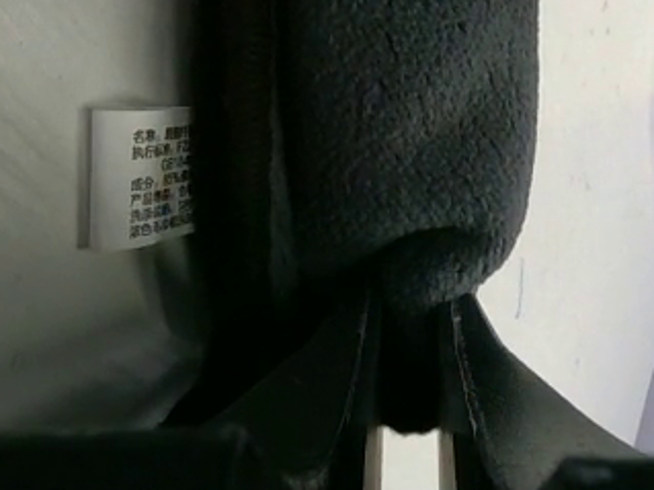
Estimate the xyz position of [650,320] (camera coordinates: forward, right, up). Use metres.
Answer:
(0.632, 0.262, -0.062)

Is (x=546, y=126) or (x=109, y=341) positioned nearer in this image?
(x=109, y=341)

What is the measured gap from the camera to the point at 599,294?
0.44 m

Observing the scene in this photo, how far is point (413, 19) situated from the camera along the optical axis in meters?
0.12

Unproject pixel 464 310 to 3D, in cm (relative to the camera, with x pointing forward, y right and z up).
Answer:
(12.3, 2.1, -1.0)

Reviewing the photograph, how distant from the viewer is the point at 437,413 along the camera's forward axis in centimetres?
13.0

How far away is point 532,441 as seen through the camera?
0.248 feet

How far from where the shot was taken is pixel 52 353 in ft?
0.39

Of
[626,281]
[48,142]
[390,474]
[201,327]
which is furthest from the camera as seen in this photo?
[626,281]

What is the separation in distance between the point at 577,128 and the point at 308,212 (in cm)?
24.1

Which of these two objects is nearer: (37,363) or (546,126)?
(37,363)

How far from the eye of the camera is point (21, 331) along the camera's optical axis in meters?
0.11

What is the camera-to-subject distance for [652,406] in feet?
2.43

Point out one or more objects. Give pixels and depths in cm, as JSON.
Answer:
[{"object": "dark towel", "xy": [413, 7], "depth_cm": 11.6}, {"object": "white care label", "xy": [140, 177], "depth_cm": 12.5}]

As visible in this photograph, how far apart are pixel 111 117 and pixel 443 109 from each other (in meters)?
0.05

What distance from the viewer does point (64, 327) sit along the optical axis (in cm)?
12.0

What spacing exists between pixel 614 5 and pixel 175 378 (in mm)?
292

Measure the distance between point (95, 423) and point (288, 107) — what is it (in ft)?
0.18
